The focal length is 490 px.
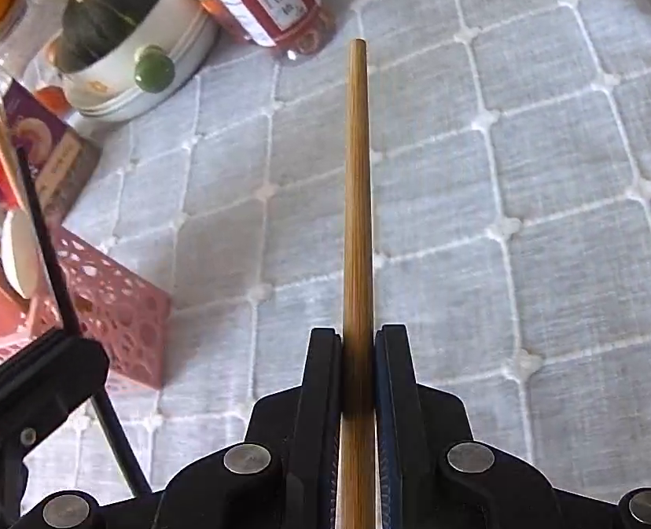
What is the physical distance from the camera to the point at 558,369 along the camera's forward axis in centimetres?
23.4

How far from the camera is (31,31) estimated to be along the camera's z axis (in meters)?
0.525

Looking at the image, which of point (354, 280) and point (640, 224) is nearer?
point (354, 280)

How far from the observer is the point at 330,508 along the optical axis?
0.081 m

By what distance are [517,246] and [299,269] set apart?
0.411ft

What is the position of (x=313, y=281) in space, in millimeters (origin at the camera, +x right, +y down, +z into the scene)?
(-7, 10, 324)

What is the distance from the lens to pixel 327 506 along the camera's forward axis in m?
0.080

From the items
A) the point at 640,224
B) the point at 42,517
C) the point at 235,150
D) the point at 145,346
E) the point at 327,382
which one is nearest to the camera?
the point at 42,517

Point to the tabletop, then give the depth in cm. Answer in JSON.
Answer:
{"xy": [553, 169], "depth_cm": 27.4}

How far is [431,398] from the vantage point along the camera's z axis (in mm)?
101

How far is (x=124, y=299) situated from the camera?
1.111 feet

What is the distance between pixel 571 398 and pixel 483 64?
0.670 feet

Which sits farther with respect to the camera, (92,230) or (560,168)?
(92,230)

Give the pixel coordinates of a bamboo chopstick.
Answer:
(357, 192)

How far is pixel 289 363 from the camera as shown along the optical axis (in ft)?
1.011

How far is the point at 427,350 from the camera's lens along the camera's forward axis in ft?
0.893

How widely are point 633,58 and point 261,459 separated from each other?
0.966 ft

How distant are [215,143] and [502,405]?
28.4 cm

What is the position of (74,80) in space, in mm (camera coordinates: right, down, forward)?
(-221, -153, 449)
